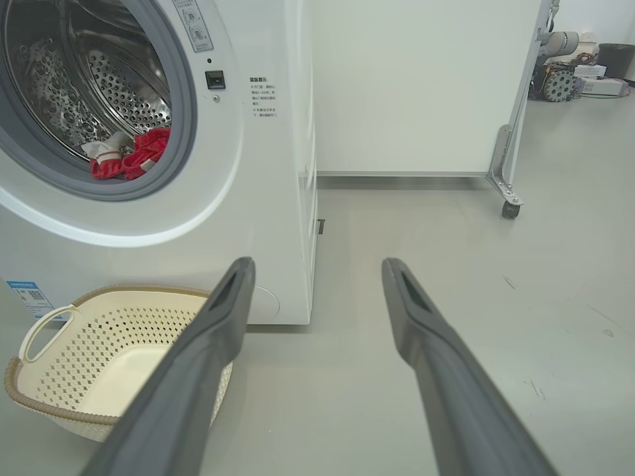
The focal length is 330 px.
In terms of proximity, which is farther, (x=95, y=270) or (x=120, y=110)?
(x=120, y=110)

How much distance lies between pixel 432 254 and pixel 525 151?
973mm

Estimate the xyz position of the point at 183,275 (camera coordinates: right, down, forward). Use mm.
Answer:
(-234, 64, 550)

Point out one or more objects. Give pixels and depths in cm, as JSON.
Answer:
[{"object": "castor", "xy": [510, 209], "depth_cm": 96.7}]

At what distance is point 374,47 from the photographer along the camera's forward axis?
0.91 m

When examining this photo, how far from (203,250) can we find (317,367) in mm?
287

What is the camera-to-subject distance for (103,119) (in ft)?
2.40

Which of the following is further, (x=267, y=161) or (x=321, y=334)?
(x=321, y=334)

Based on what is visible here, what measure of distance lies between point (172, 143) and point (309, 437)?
18.48 inches

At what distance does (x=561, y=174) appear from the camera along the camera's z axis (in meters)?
1.24

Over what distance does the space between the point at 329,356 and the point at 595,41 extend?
3425 millimetres

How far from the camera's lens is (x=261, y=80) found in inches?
15.27

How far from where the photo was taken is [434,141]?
1.03 meters

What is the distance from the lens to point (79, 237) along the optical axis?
1.688 ft

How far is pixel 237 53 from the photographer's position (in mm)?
374

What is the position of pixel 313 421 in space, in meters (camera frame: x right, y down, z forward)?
(-0.006, 0.288, 0.487)

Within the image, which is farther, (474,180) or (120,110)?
(474,180)

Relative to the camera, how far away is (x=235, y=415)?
49.8 centimetres
